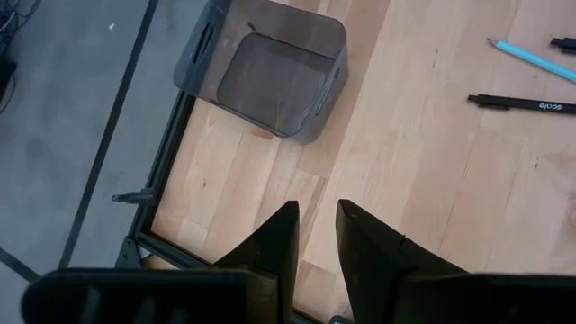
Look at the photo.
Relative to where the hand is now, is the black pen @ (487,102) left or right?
For the black pen @ (487,102), it's right.
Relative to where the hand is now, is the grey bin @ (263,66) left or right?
For the grey bin, it's left.
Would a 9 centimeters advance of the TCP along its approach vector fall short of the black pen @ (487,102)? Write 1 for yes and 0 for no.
1
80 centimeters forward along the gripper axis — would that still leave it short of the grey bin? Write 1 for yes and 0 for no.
0
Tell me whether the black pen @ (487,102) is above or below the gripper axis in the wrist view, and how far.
You need 1.3 centimeters up.
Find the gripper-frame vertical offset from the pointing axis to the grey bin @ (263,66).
It's 4.6 centimeters up in the gripper's frame.
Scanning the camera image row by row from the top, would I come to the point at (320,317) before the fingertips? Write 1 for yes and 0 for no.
0.
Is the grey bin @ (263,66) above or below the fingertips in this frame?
The grey bin @ (263,66) appears above the fingertips in the frame.
